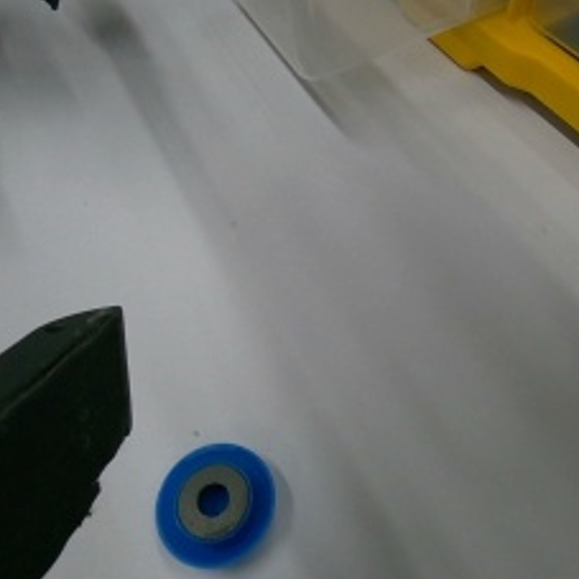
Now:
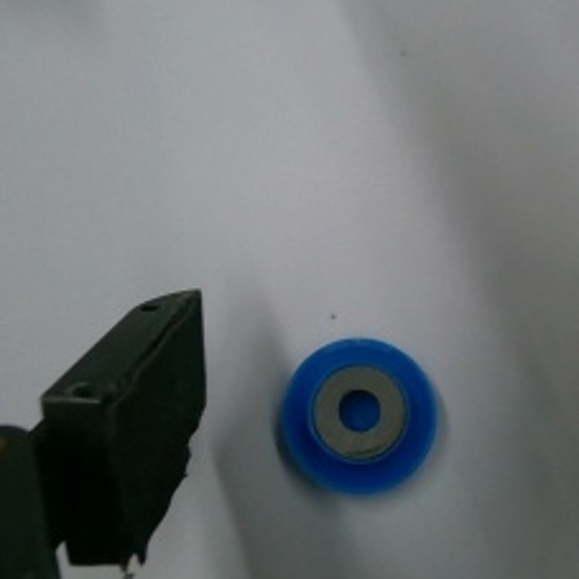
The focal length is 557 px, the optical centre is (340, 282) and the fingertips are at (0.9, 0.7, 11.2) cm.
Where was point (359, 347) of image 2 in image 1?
[210, 449]
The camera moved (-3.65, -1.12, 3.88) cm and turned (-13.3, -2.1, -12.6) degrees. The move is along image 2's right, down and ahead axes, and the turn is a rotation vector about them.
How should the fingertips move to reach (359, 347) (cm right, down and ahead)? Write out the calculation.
Match in image 1: (210, 449)
Lens distortion: small
Corrected for the turn = (210, 449) rotated by (13.3, 2.1, 12.6) degrees = (217, 287)
Disparity in x = 217 - 359 = -142 px
Pixels from centre = 217 - 340 = -123 px
Depth = (focal length · move right - pixels from centre · move ahead) / disparity = (557 · (-3.65) - (-123) · 3.88) / (-142) = (-2033.05 - (-477.24)) / (-142) = -1555.81 / (-142) = 11.0 cm
Right of the camera = (x - centre x) · depth / focal length = (359 - 340) · 11.0 / 557 = 0.4 cm
Down from the camera = (y - centre y) · depth / focal length = (347 - 282) · 11.0 / 557 = 1.3 cm
From the fingertips = (right, down, depth) - fingertips = (0.4, 1.3, 11.0) - (0.9, 0.7, 11.2) = (-0.5, 0.6, -0.2) cm
If I closed now, would that point be between the fingertips? yes
